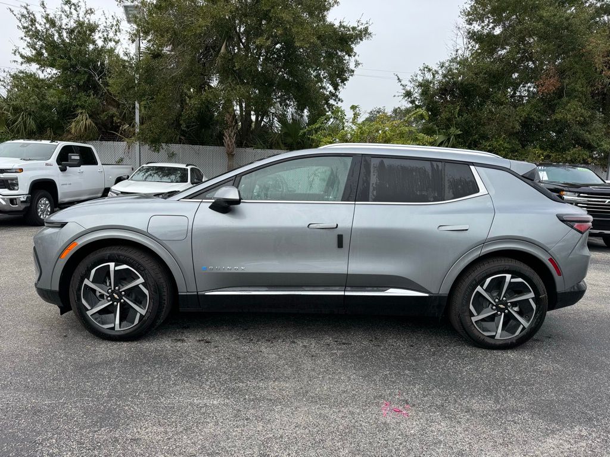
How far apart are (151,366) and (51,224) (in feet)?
4.90

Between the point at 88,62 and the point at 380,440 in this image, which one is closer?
the point at 380,440

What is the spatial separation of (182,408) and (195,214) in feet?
4.98

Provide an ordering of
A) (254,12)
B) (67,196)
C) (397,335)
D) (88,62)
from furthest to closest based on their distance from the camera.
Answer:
(88,62) → (254,12) → (67,196) → (397,335)

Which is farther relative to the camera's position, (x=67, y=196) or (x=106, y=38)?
(x=106, y=38)

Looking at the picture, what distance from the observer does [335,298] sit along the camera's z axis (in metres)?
3.72

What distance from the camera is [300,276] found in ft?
12.1

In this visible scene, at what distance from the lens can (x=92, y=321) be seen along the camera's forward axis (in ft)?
12.3

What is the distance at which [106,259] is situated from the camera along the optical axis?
3.70m

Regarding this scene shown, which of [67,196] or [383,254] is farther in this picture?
[67,196]

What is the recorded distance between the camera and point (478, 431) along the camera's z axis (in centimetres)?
269

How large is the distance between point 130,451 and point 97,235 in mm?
1855

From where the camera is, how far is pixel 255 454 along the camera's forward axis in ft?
7.94

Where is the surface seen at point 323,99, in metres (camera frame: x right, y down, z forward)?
(0.64, -4.57, 16.28)

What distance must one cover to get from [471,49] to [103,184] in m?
18.2

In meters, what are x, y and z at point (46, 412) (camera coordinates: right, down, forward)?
(-1.55, 1.10, 2.76)

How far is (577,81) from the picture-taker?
63.8ft

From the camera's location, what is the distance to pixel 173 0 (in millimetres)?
13391

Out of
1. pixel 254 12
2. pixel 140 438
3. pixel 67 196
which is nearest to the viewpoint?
pixel 140 438

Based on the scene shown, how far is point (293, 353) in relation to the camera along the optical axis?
3.72 meters

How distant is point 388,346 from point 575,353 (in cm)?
159

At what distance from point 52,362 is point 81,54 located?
62.4ft

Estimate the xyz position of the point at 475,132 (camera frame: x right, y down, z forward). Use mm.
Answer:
(7716, -4365, 20844)
